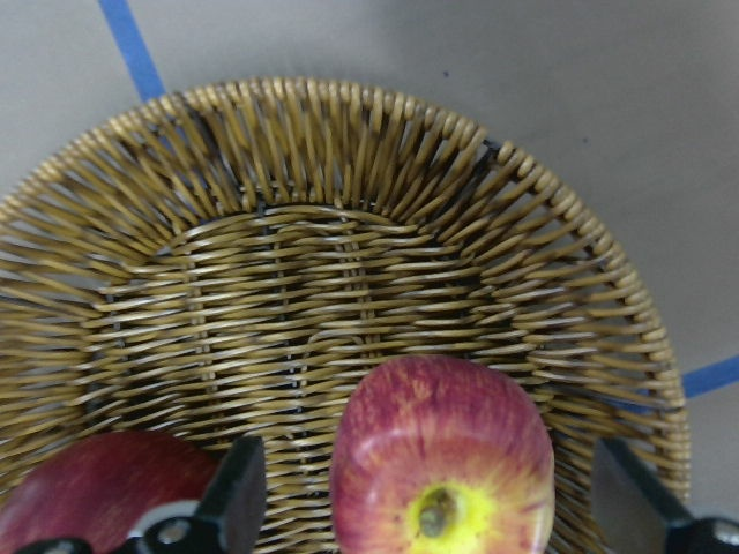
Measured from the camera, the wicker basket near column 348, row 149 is 16.8 cm away.
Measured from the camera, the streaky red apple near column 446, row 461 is 13.7 cm away.
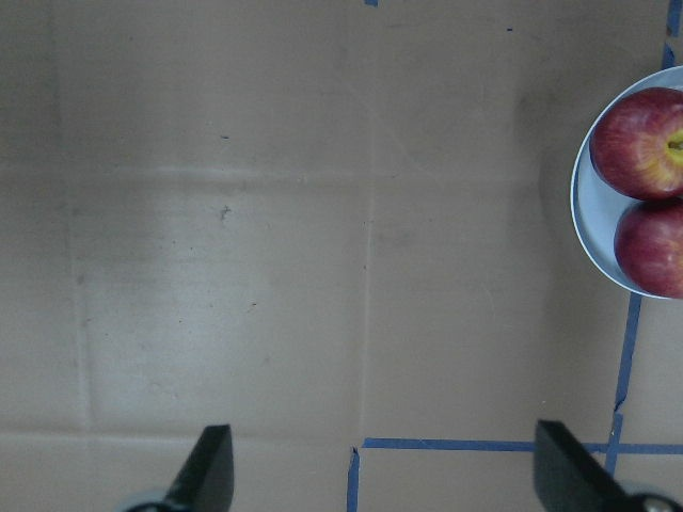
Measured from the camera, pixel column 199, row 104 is 38.8 cm away.
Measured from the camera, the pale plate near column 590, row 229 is 39.8 cm away.
